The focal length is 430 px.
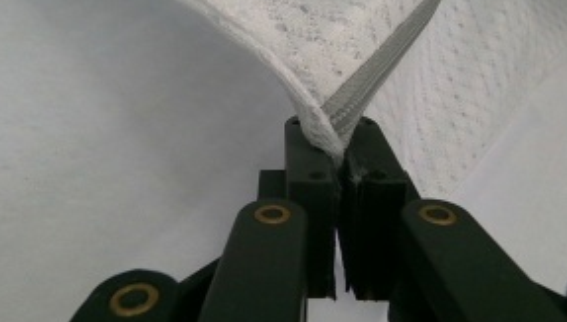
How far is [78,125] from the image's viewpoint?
112mm

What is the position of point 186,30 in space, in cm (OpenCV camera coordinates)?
(-2.9, -4.0, 12.9)

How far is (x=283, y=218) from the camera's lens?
0.074m

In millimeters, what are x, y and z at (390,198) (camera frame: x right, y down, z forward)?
(20, 7, 80)

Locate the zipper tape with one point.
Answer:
[390,70]

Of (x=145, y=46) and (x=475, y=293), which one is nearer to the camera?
(x=475, y=293)

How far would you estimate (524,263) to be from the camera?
0.167m

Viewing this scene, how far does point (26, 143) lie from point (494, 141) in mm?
165

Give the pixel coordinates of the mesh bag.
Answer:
[340, 14]

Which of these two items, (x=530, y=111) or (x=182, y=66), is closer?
(x=182, y=66)

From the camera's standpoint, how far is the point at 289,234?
0.070 metres

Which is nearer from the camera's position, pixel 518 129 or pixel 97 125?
pixel 97 125

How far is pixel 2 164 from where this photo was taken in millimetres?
104

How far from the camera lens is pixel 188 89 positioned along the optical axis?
126mm

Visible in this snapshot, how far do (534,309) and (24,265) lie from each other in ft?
0.342

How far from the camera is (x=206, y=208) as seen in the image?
12.2 cm

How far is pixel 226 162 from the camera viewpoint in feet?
0.415

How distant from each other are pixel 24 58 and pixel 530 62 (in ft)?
0.661

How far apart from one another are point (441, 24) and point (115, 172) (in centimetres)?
14.1
